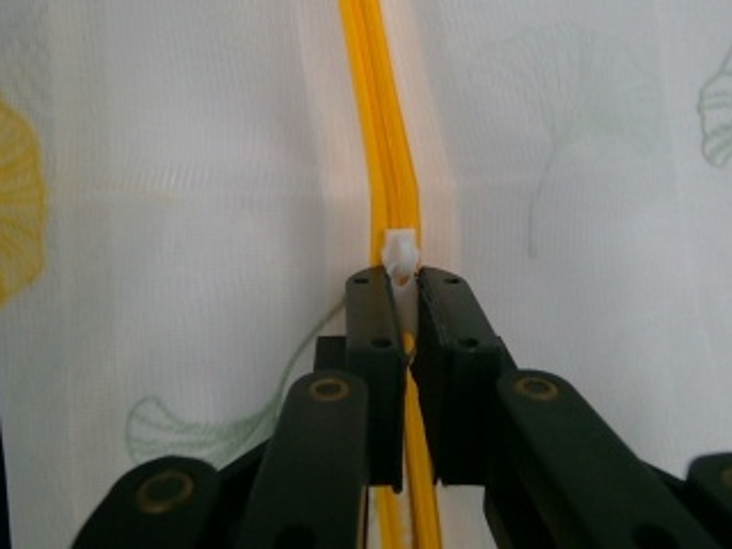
<question>Where along the depth axis is the surface at <673, 53>, counting from the camera?
(a) 27.1 centimeters
(b) 14.1 centimeters</question>
<answer>b</answer>
<question>Compute the depth of the surface at <591, 99> in camera coordinates.
(a) 13.6 centimeters
(b) 9.1 centimeters
(c) 6.1 centimeters</question>
<answer>a</answer>
<question>In this photo, does the surface at <280, 266> lie less than 22 centimeters from the point the shot was taken from?
(a) No
(b) Yes</question>
<answer>b</answer>
<question>From where this photo was taken, how far away is the surface at <163, 300>?
(a) 12.3 centimeters
(b) 6.6 centimeters
(c) 23.0 centimeters</question>
<answer>a</answer>
<question>Say the depth of the surface at <243, 179>.
(a) 12.6 centimeters
(b) 38.7 centimeters
(c) 18.3 centimeters
(d) 26.7 centimeters</question>
<answer>a</answer>
